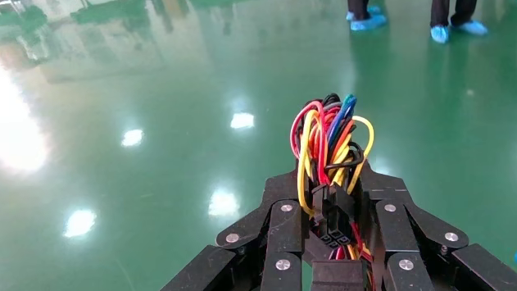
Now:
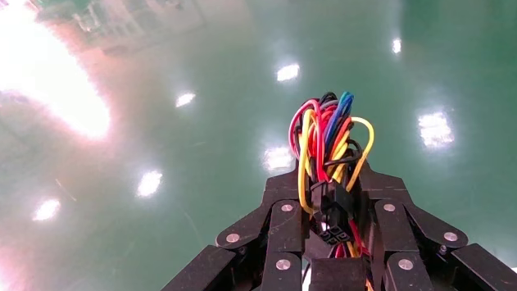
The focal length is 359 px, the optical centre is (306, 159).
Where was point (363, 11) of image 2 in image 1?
[318, 73]
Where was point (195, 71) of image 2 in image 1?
[148, 115]
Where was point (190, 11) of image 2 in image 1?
[148, 52]
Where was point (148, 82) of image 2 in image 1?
[96, 121]
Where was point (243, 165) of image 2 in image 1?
[190, 218]
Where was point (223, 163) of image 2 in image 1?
[169, 214]
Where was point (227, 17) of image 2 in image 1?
[186, 63]
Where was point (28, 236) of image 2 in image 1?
out of view
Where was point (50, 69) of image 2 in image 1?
out of view
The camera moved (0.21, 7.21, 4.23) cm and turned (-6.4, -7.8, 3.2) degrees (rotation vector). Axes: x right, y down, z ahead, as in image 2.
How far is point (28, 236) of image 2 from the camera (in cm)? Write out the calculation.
Same point in image 1: out of view, so can't triangulate
Depth by eye ~ 162.9 cm
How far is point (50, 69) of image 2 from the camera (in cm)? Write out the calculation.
Same point in image 1: out of view, so can't triangulate
Depth by eye ~ 280.2 cm
